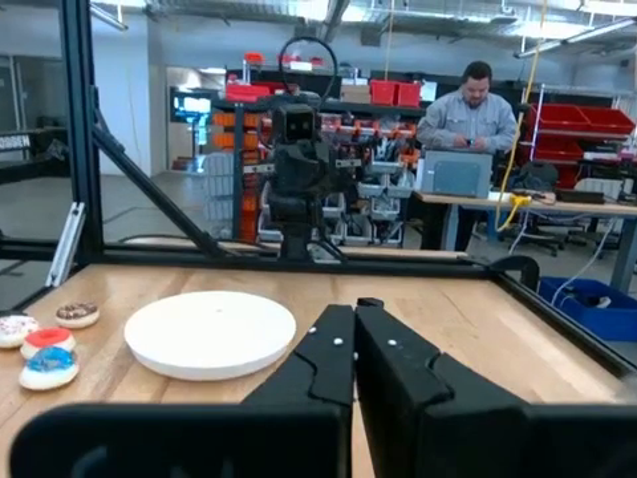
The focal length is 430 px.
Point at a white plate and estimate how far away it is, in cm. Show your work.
Pixel: (203, 336)
Opposite edges: (125, 335), (293, 335)
Span in the image = 293 - 125 = 168 px
True span ≈ 18.2 cm
Distance = focal length * true span / span in the image = 430 * 18.2 / 168 = 46.6 cm
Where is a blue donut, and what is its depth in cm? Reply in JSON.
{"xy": [52, 359], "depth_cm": 41.5}
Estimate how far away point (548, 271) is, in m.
3.00
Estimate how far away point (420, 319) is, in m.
0.59
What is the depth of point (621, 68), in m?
4.43
